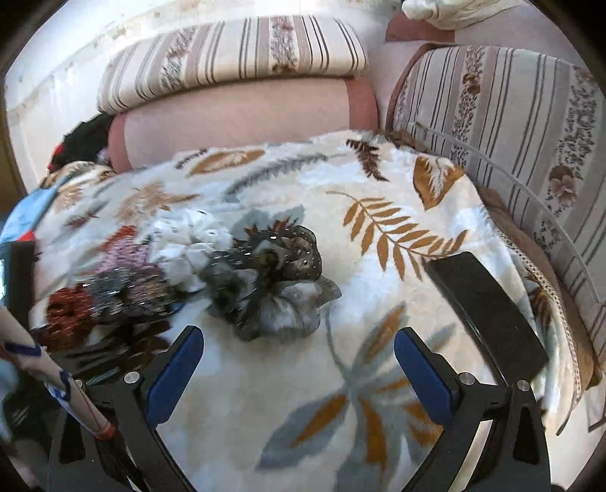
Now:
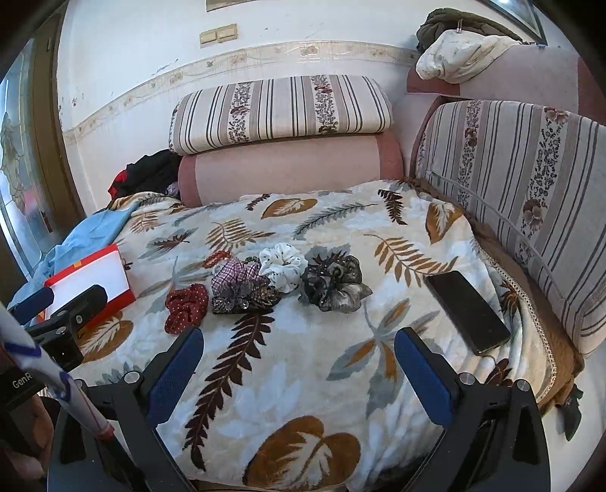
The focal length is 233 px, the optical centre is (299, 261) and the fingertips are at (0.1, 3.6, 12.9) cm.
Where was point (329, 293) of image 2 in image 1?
[255, 304]
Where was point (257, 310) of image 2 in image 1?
[146, 323]
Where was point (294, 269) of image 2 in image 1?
[203, 251]
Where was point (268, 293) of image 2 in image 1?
[158, 291]
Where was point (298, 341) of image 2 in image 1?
[204, 393]
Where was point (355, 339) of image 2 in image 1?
[308, 391]
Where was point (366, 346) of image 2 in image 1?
[329, 408]
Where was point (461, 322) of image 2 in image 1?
[486, 340]
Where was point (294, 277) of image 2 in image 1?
[204, 265]
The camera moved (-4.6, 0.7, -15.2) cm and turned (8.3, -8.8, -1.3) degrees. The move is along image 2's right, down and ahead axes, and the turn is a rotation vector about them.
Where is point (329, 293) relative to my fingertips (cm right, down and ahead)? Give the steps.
Same point in image 1: (255, 304)
Lens distortion: small
With the camera's turn undone = (255, 304) rotated by (-8.3, 8.8, 1.3) degrees = (289, 338)
Disparity in y = 338 - 293 = 45 px
Pixels from centre = 338 - 261 = 77 px
Depth = (focal length * move down - pixels from centre * move ahead) / disparity = (233 * 0.7 - 77 * (-15.2)) / 45 = (163.1 - (-1170.4)) / 45 = 1333.5 / 45 = 29.6 cm
Right of the camera = (x - centre x) * depth / focal length = (329 - 299) * 29.6 / 233 = 3.8 cm
Down from the camera = (y - centre y) * depth / focal length = (293 - 261) * 29.6 / 233 = 4.1 cm
From the fingertips = (right, down, depth) - fingertips = (3.8, 4.1, 29.6) - (0.1, 3.6, 12.9) = (3.7, 0.5, 16.7) cm
Between the fingers? no
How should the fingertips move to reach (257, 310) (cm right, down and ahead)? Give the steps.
Same point in image 1: (146, 323)
Lens distortion: too large to triangulate
Depth: about 32.8 cm
Right of the camera: about -6.0 cm
Down from the camera: about 7.2 cm
From the fingertips = (right, down, depth) - fingertips = (-6.0, 7.2, 32.8) - (0.1, 3.6, 12.9) = (-6.1, 3.6, 19.9) cm
Between the fingers? no
